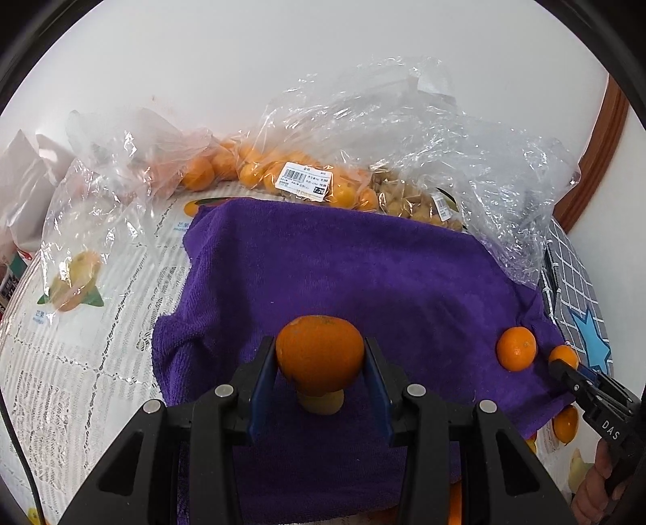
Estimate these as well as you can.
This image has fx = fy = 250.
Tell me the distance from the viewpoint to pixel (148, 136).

17 centimeters

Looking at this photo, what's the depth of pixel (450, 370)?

16 centimeters

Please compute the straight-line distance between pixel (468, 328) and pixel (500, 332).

5 centimeters

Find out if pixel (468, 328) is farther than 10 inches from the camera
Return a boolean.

false

